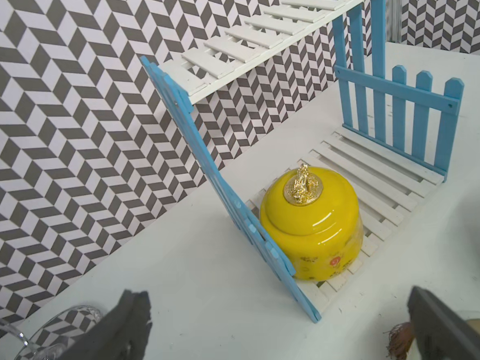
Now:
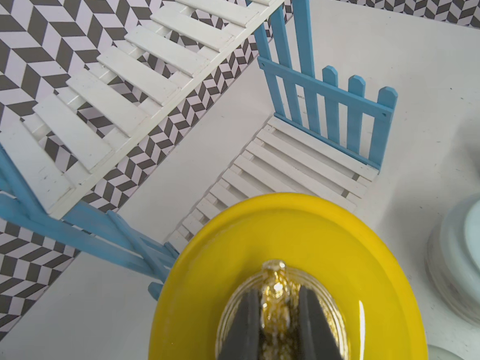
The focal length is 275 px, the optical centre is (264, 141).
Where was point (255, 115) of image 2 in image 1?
[324, 126]
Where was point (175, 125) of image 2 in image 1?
[254, 129]
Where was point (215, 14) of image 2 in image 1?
[310, 5]
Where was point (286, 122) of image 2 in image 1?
[353, 132]
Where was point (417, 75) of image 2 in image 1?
out of view
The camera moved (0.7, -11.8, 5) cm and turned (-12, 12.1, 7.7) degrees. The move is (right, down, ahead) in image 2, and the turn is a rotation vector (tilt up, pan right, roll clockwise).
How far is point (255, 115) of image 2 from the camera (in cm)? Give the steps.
Match in image 1: (324, 126)
Lens distortion: small
Corrected for the turn = (324, 126) rotated by (12, -12.1, -7.7) degrees = (260, 63)
Shift in y = 63 − 115 = -52 px
Pixels from centre = 63 − 141 = -78 px
Depth = (focal length × move down − pixels from centre × move ahead) ÷ shift = (275 × (-11.8) − (-78) × 5) ÷ (-52) = (-3245 − (-390)) ÷ (-52) = -2855 ÷ (-52) = 54.9 cm
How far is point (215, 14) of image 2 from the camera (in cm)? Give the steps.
Match in image 1: (310, 5)
Lens distortion: small, but non-square pixels can throw off triangulation
Depth ≈ 25.6 cm
